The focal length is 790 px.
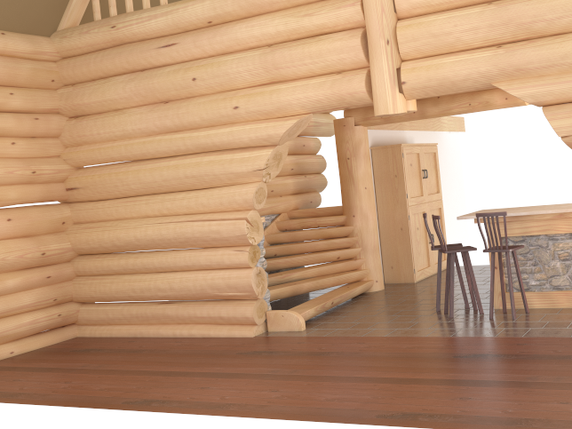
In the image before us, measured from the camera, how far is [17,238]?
11.1 m

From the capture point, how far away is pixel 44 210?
11.5m

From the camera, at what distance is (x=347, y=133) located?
12938mm

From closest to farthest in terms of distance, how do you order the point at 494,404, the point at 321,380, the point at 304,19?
the point at 494,404 → the point at 321,380 → the point at 304,19

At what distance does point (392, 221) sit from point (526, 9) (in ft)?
19.6

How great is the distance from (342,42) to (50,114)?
4707mm

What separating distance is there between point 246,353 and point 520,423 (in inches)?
164

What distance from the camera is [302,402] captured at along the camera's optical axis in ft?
22.7

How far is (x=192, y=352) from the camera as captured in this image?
968 centimetres

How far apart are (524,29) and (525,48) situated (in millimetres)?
202

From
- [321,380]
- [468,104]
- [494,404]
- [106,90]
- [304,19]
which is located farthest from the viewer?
[468,104]

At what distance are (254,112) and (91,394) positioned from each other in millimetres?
3948

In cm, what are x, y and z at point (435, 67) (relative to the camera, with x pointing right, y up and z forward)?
(167, 164, 870)

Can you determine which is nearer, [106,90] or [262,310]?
[262,310]

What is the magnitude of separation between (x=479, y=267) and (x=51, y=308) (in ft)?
24.9

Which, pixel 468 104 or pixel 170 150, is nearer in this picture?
pixel 170 150

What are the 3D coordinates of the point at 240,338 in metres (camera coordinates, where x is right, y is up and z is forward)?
(-0.58, -1.59, 10.20)

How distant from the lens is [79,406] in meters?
7.70

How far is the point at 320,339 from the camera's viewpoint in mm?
9567

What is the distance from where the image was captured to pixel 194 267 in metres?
10.7

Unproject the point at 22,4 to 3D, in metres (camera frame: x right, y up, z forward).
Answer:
(-3.60, 2.87, 10.93)

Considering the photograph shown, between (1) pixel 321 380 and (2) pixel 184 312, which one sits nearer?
(1) pixel 321 380

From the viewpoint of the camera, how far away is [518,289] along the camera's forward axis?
33.4ft
